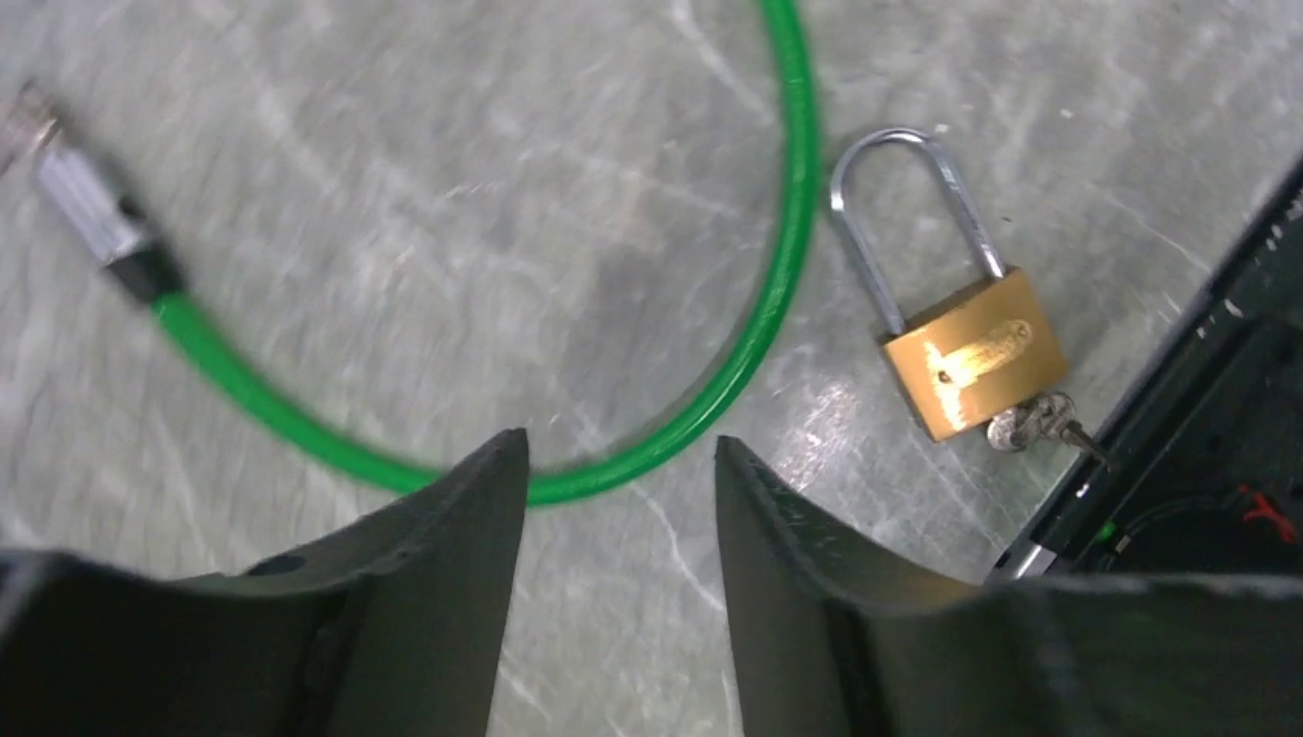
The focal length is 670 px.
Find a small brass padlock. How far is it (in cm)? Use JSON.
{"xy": [974, 353], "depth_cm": 24.2}
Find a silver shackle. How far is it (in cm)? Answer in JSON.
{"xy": [916, 138], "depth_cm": 24.0}
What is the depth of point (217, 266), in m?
0.263
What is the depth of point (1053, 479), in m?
0.269
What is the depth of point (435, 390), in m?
0.271
